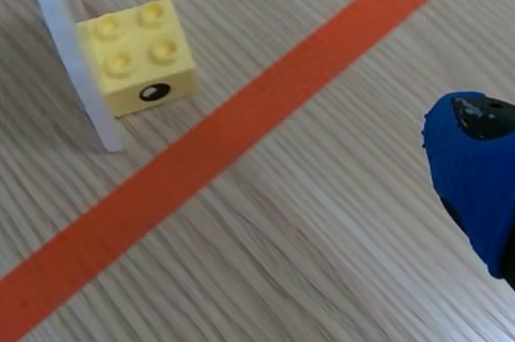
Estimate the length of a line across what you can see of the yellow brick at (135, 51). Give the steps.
Actual span ≈ 3.5 cm
Endpoints: (122, 11), (154, 105)
Span in the image = √((154 - 122)² + (105 - 11)²) = 99 px
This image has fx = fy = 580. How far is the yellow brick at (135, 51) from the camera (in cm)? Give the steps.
Depth = focal length × actual span / span in the image = 580 × 3.5 / 99 = 20.5 cm
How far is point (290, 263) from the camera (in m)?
0.184
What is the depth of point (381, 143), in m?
0.201
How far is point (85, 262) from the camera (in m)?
0.187
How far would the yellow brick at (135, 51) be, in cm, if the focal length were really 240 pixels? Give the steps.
Depth = focal length × actual span / span in the image = 240 × 3.5 / 99 = 8.5 cm
